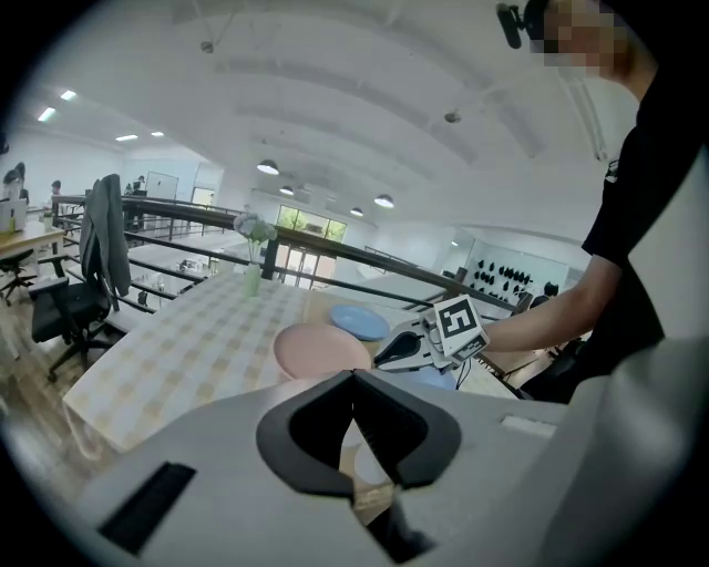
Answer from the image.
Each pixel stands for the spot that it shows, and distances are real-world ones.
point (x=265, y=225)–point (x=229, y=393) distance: 20.3 in.
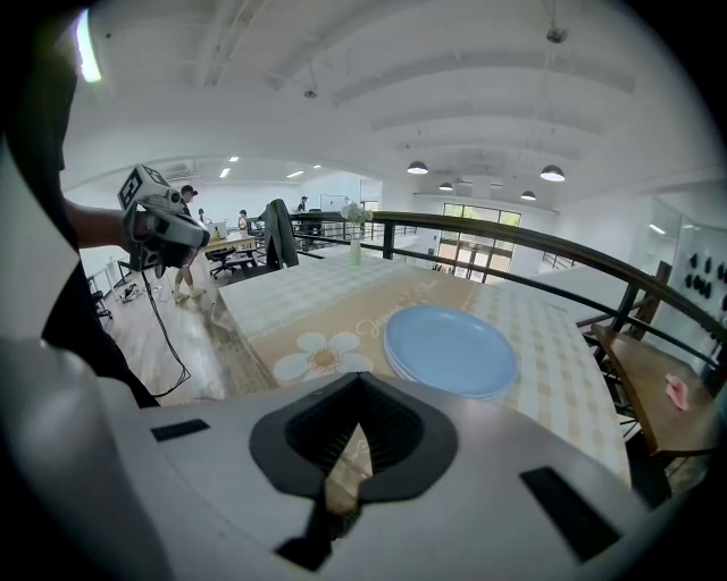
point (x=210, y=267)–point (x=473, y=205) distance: 299.4 in.
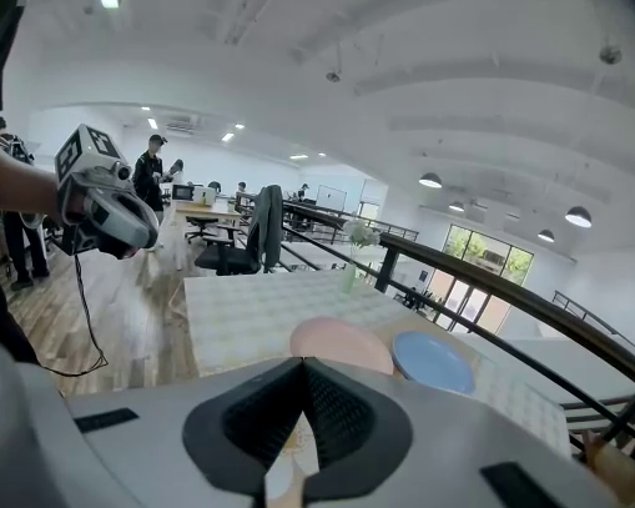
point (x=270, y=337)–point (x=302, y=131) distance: 169.9 in.
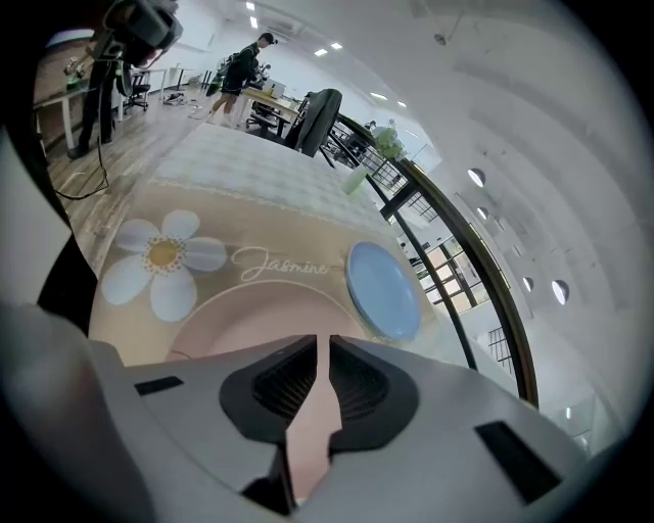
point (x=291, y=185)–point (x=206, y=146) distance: 10.9 in.
